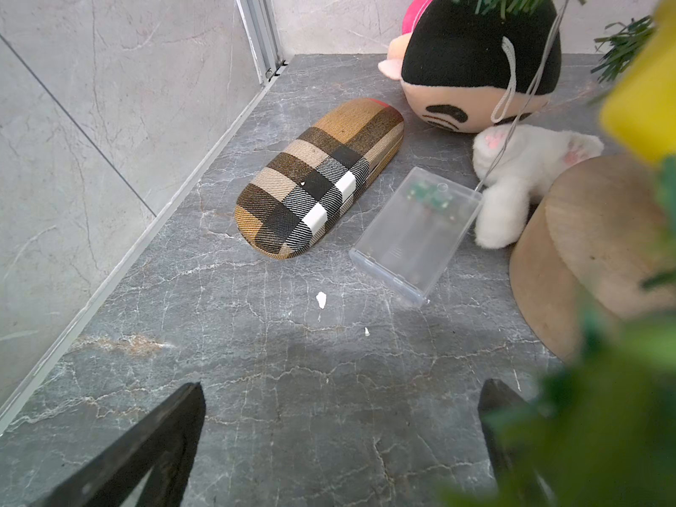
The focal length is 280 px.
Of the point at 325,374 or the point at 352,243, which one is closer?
the point at 325,374

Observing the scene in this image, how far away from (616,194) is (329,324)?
6.25 inches

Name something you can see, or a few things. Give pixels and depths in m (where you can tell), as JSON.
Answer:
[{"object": "clear battery box", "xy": [417, 233]}, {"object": "white plush toy", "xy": [524, 175], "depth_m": 0.174}, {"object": "plaid glasses case", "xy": [322, 175]}, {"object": "green circuit board", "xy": [427, 197], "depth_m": 0.207}]

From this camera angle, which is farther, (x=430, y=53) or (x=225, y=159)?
(x=225, y=159)

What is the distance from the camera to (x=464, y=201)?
0.202m

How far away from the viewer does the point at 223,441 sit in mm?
143

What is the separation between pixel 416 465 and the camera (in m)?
0.128

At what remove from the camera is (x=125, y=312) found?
19.2 centimetres

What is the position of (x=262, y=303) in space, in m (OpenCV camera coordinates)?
(-0.048, 0.030, 0.182)

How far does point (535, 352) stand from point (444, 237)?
3.06 inches

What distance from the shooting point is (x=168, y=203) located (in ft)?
1.067

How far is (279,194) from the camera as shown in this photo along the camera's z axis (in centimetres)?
18.5

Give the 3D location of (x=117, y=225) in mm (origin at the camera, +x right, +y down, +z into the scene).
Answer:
(-213, -26, 276)

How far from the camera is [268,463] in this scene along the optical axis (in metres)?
0.135

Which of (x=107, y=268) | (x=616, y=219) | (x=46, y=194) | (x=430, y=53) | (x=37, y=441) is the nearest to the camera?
(x=616, y=219)

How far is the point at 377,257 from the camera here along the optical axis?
188 millimetres

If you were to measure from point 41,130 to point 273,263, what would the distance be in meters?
0.200

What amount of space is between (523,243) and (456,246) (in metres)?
0.039
